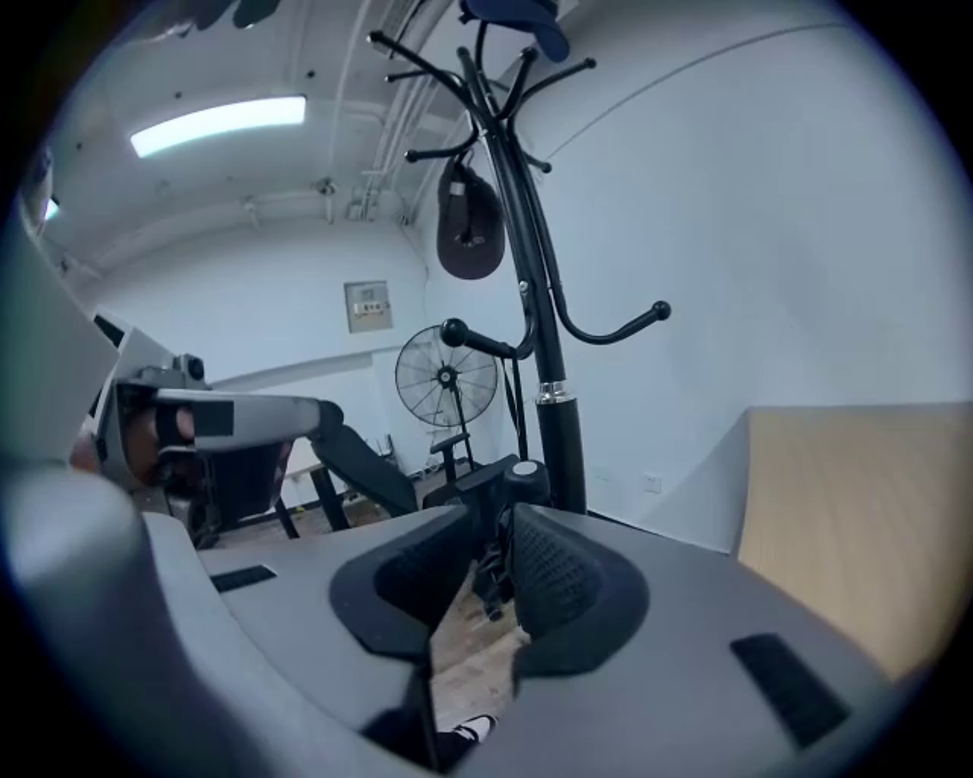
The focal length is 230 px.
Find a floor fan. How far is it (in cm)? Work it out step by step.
Location: (444, 385)
Endpoints: (400, 355), (487, 406)
Size in pixels = sqrt((487 - 400)^2 + (406 - 355)^2) = 101 px
True size: about 82.3 cm
Depth = focal length * true size / size in pixels = 230 * 82.3 / 101 = 187.4 cm
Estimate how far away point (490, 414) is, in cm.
204.2
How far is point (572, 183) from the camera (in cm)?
92.2
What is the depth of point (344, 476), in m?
0.633
